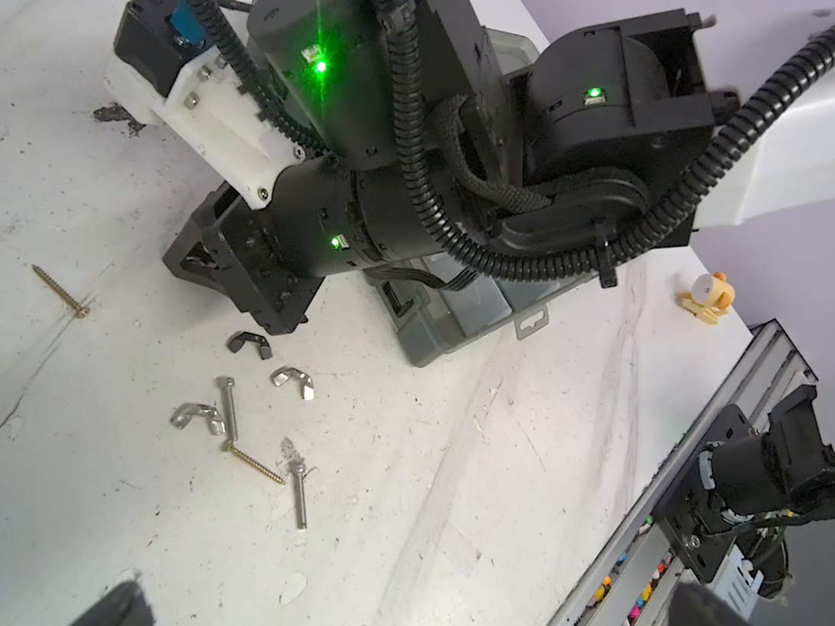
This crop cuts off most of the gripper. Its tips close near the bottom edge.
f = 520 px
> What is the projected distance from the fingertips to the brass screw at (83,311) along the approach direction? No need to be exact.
208mm
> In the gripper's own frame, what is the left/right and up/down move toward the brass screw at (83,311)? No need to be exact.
left: 186mm and down: 42mm
